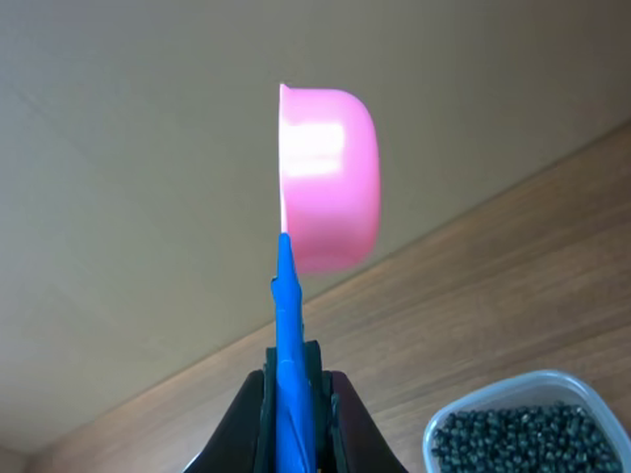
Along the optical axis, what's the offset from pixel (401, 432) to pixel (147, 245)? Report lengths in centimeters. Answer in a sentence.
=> In this image, pixel (147, 245) is behind pixel (401, 432) by roughly 11.7 cm.
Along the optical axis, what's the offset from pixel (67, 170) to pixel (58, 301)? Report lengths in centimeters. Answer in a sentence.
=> In this image, pixel (58, 301) is behind pixel (67, 170) by roughly 15.2 cm.
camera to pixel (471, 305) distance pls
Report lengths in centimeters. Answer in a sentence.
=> Looking through the camera, pixel (471, 305) is about 55.5 cm away.
